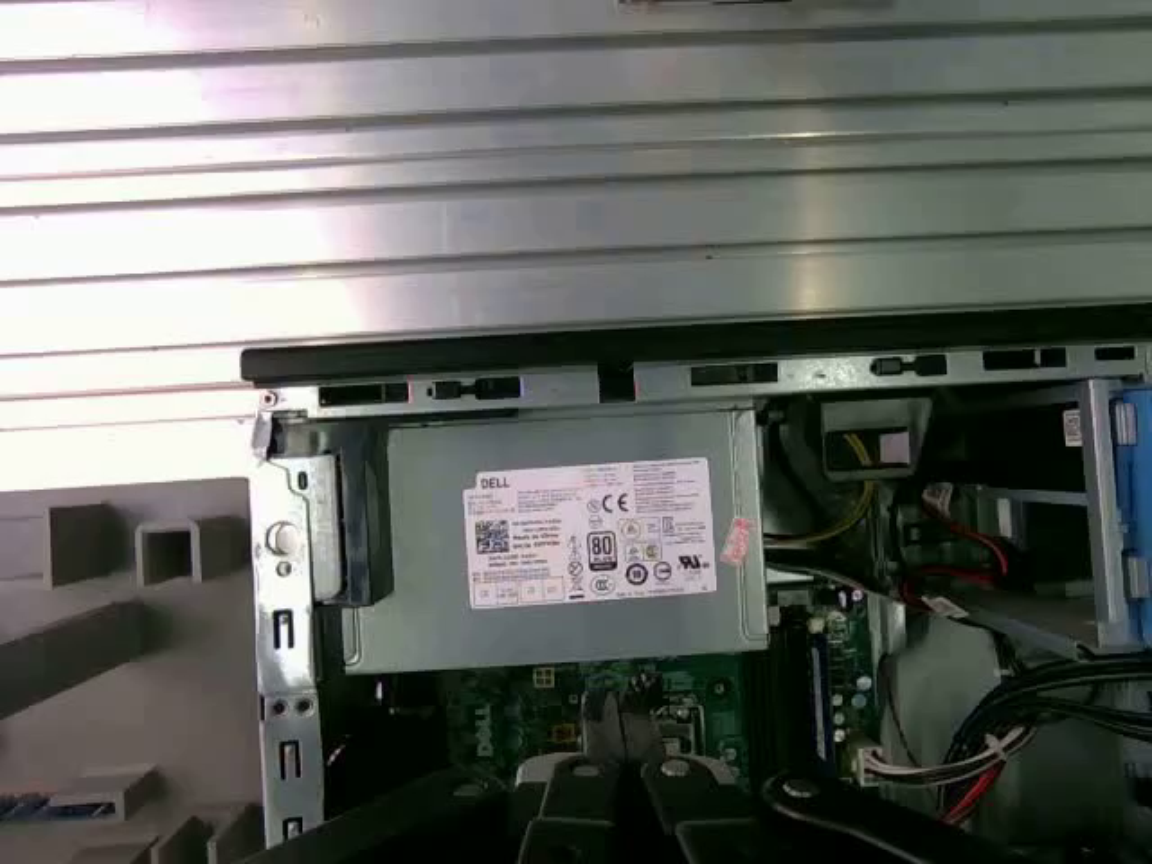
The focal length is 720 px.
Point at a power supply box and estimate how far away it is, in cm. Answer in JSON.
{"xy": [560, 560], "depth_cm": 22.4}
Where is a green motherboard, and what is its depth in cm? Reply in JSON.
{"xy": [542, 711], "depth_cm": 36.1}
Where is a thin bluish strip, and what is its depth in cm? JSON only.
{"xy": [45, 803], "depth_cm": 35.0}
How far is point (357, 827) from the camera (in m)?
0.09
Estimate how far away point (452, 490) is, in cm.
22.3
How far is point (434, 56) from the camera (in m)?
0.38
